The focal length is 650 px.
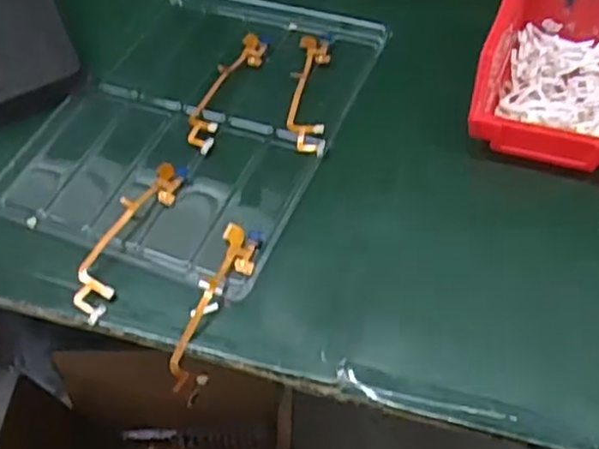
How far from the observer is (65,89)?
54.7cm

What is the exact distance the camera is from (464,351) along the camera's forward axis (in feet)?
1.257

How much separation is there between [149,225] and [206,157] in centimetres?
7.1

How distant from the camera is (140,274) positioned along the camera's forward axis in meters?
0.444

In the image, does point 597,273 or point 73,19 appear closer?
point 597,273

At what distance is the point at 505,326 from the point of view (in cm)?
39.1

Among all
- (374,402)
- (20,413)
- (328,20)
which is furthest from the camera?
(20,413)

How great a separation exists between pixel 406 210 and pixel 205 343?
159 mm

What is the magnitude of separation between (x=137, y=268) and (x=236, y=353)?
98 millimetres

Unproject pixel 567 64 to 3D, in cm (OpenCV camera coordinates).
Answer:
(21.2, -12.6, 51.2)

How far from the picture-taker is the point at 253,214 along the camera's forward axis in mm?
457

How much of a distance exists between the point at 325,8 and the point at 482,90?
223 mm

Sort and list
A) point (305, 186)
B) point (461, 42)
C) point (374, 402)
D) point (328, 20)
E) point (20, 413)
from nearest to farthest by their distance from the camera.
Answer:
point (374, 402), point (305, 186), point (461, 42), point (328, 20), point (20, 413)

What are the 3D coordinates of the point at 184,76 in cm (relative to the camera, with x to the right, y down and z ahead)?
(-9.9, -12.7, 56.2)

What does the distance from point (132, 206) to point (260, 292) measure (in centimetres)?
11.8

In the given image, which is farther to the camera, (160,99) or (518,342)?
(160,99)

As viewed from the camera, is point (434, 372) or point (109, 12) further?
point (109, 12)

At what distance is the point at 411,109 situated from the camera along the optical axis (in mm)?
495

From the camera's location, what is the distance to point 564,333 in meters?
0.386

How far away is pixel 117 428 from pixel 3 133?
58.0cm

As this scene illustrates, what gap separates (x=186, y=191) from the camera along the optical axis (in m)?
0.478

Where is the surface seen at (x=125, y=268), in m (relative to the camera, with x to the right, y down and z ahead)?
(-0.117, 0.030, 0.444)

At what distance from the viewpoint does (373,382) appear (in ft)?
1.251
